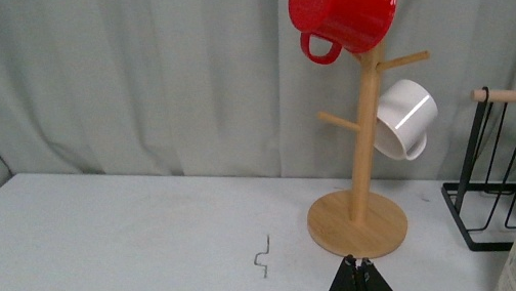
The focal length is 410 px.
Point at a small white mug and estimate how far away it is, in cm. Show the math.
Position in the image: (407, 111)
Edges: (390, 157), (417, 83)
Size in pixels = sqrt((417 - 390)**2 + (157 - 83)**2) = 79 px
Real size ~ 9.1 cm
Distance from the camera = focal length * real size / size in pixels = 410 * 9.1 / 79 = 47.2 cm
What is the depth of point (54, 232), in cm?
49.8
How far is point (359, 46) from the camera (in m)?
0.367
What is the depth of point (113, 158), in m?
0.577
